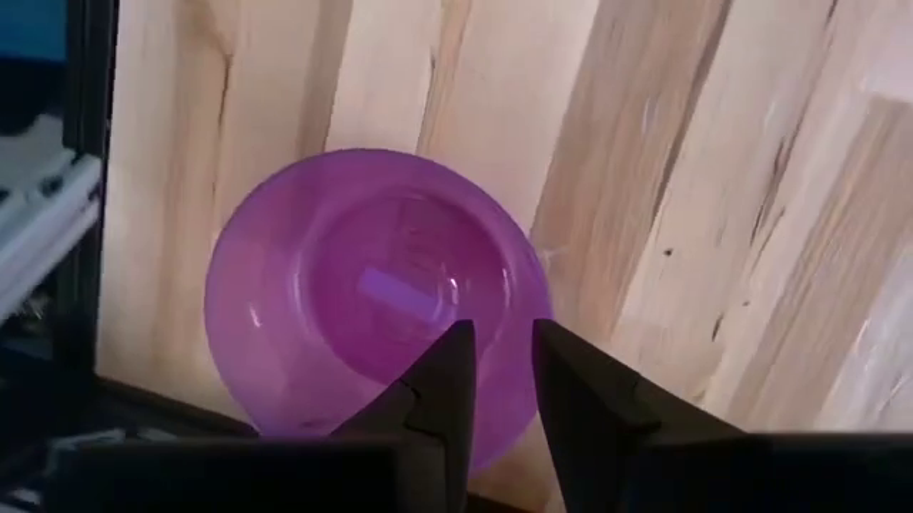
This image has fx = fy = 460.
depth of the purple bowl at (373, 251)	19.7 centimetres.
